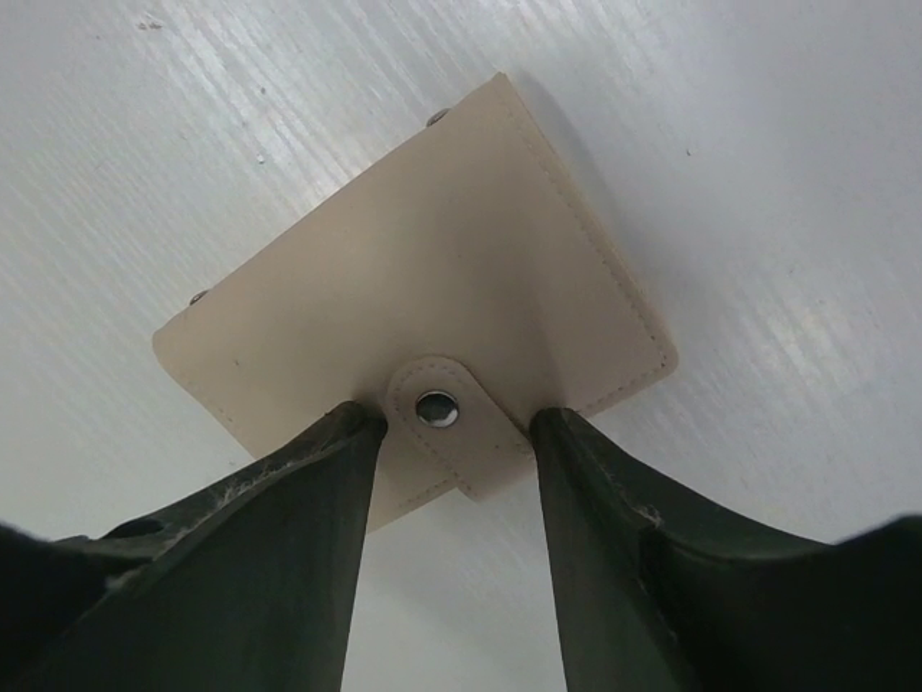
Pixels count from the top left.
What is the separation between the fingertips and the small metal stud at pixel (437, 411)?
0.005 m
